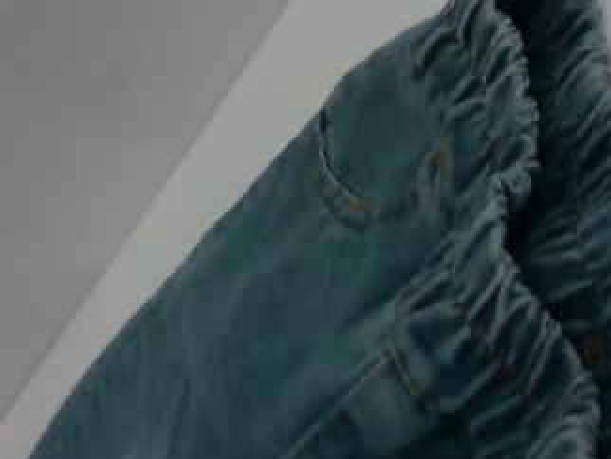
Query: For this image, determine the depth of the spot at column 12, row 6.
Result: about 52.2 cm
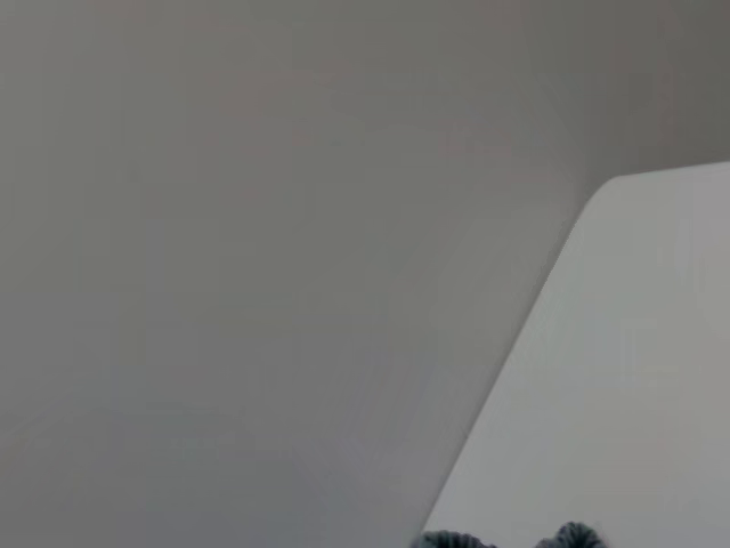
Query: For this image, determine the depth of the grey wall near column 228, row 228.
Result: about 44.3 cm
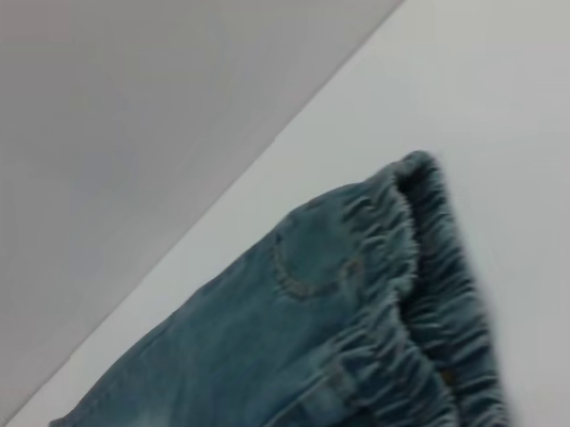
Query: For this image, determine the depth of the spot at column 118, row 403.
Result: about 55.0 cm
